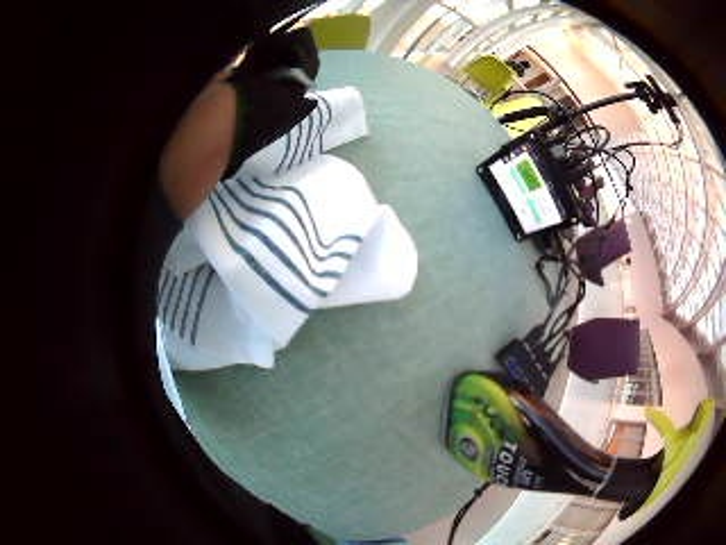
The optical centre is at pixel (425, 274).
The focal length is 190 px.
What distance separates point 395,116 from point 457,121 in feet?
0.421

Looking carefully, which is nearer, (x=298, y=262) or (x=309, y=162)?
(x=298, y=262)

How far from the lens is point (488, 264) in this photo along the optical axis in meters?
0.214

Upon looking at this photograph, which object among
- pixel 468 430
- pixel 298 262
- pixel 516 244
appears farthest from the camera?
pixel 516 244

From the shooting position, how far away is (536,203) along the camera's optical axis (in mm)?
202

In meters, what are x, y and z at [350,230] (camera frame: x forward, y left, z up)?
(0.099, 0.043, 0.025)

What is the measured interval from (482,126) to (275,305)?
434 mm

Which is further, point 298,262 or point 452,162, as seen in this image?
point 452,162

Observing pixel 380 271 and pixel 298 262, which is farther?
pixel 380 271

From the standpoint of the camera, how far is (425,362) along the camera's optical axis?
15.7 cm

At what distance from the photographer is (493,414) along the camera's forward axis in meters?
0.108

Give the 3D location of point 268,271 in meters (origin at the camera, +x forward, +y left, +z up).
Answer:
(0.062, 0.068, 0.001)

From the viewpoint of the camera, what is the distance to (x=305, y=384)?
0.345 ft

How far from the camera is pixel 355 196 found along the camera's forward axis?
0.126 m

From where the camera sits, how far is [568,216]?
18.1 centimetres

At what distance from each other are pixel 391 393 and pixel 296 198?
16.0cm

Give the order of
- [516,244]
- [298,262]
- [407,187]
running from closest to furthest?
[298,262]
[407,187]
[516,244]

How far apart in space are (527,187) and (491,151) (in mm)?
140

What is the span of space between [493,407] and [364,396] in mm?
103

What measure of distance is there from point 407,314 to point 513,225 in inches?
7.83

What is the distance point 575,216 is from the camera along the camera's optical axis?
17.6 centimetres

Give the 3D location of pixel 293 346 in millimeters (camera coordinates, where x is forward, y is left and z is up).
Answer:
(108, 97, -53)

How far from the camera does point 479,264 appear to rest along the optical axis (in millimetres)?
207
